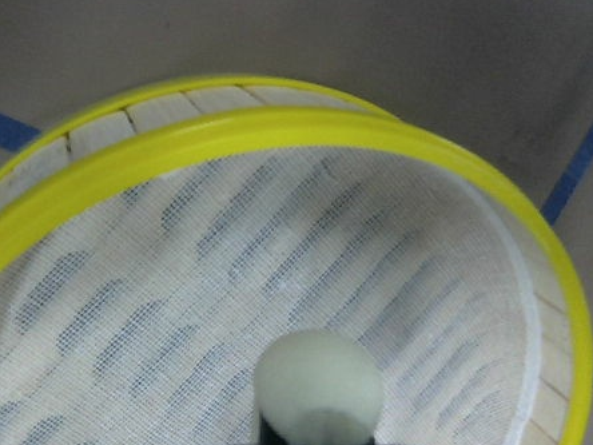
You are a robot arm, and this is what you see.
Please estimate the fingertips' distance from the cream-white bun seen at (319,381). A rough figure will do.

The cream-white bun seen at (319,381) is 3 cm away.

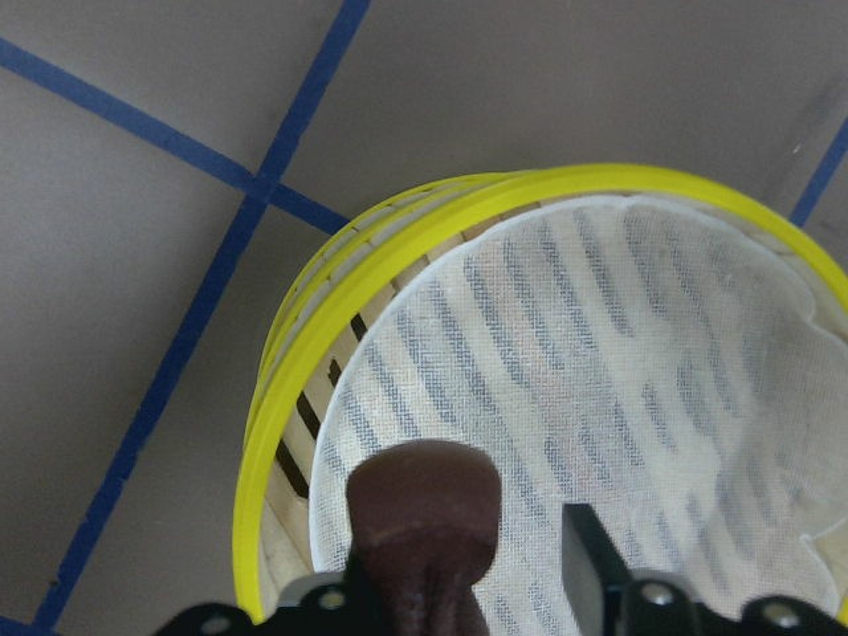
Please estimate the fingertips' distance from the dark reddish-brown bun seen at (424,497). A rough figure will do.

The dark reddish-brown bun seen at (424,497) is 5 cm away.

